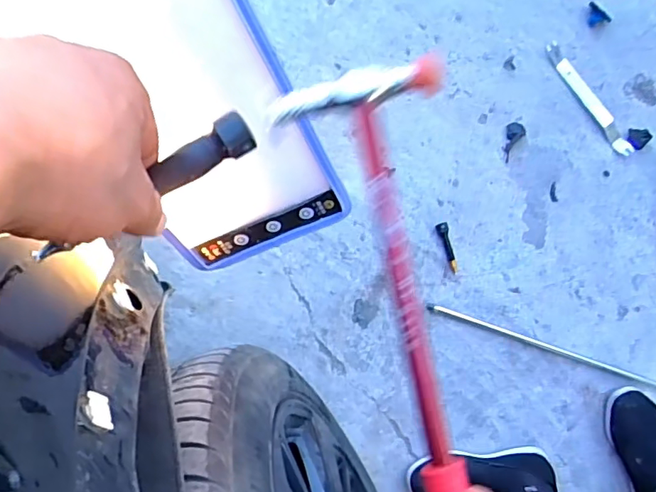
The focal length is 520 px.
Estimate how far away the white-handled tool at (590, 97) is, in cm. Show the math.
Edges: (548, 45), (629, 155)
Real span across the view ≈ 23.3 cm
Span in the image = √((629 − 548)² + (155 − 45)²) = 137 px
Distance = focal length × real span / span in the image = 520 × 23.3 / 137 = 88.4 cm
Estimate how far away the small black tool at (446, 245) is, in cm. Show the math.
Edges: (442, 222), (454, 274)
Real span across the view ≈ 9.2 cm
Span in the image = √((454 − 442)² + (274 − 222)²) = 53 px
Distance = focal length × real span / span in the image = 520 × 9.2 / 53 = 90.3 cm
